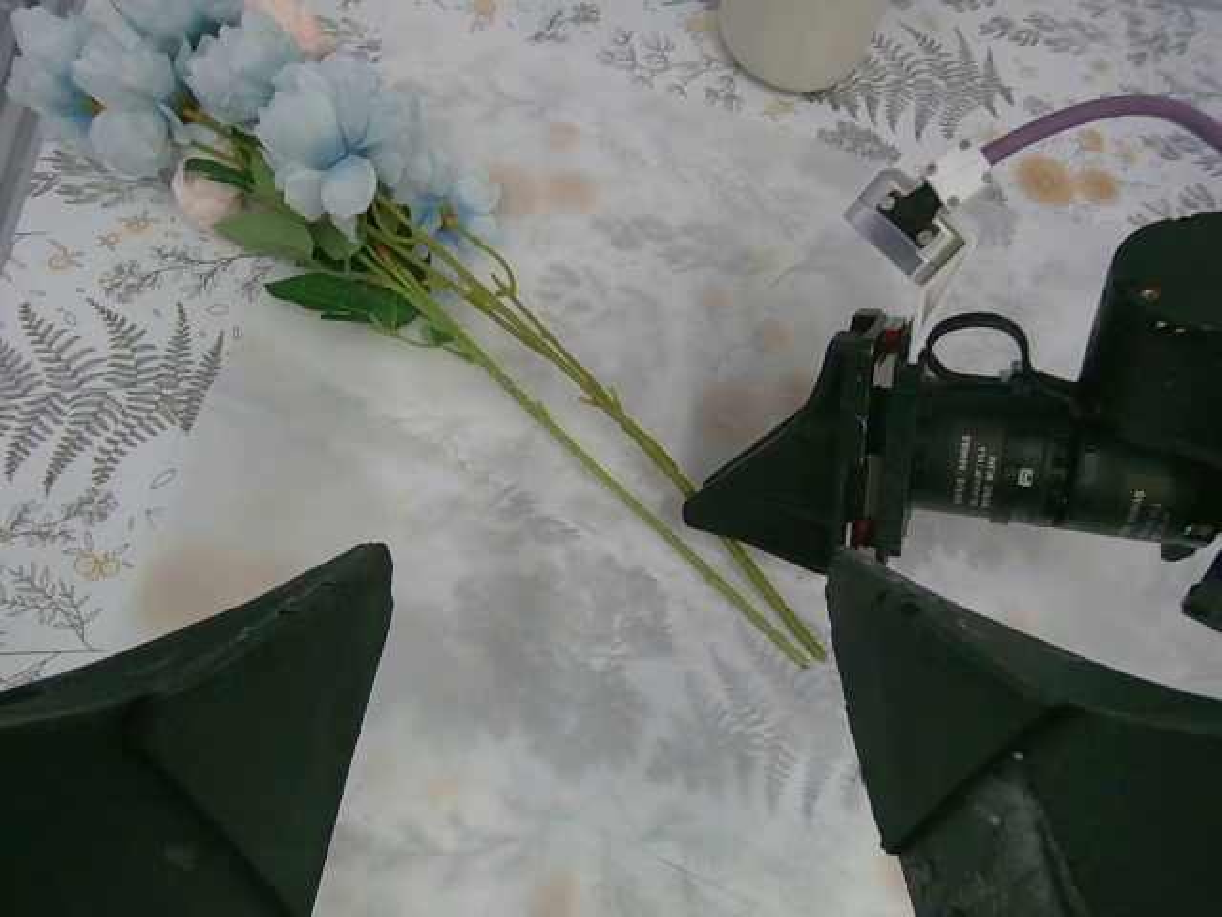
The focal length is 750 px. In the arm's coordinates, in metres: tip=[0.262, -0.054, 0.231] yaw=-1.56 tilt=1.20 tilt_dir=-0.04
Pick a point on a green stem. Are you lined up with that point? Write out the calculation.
Green stem: pixel (384, 266)
Spot straight below the gripper: (540, 652)
Error right in the image ≈ -0.087 m
Error up in the image ≈ 0.183 m
Image right, in the arm's axes = (cos(yaw), sin(yaw)) = (cos(-1.56), sin(-1.56)) = (0.011, -1.000)
Image up, in the arm's axes = (-sin(yaw), cos(yaw)) = (1.000, 0.011)
Move = error right × image right + error up × image up = -0.087 × (0.011, -1.000) + 0.183 × (1.000, 0.011) = (0.182, 0.089) m
Goal = tip + move = (0.262, -0.054) + (0.182, 0.089) = (0.444, 0.035) m
Distance to move = √(0.182² + 0.089²) = 0.203 m
Lined up (within 0.02 m)? 0.203 ≥ 0.02, so no
